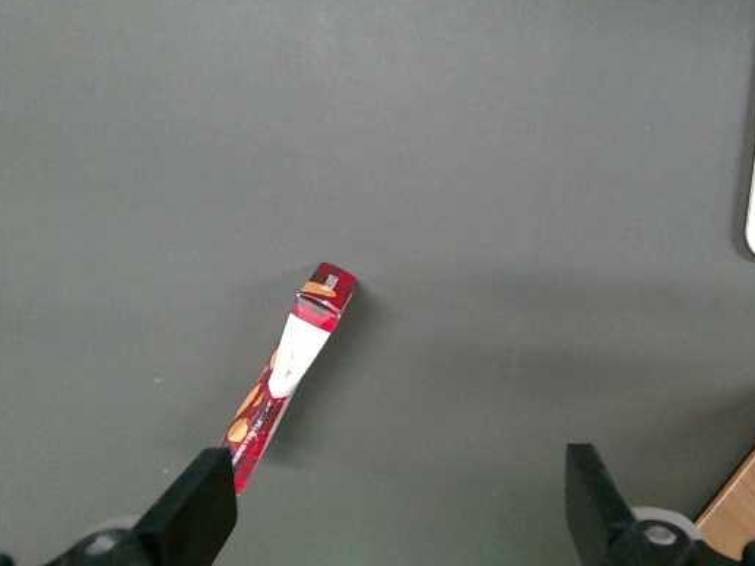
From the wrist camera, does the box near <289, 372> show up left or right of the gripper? left
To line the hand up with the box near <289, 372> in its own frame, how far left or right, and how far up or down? 11.3 cm to the left; 8.9 cm down
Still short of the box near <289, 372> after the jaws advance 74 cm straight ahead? no
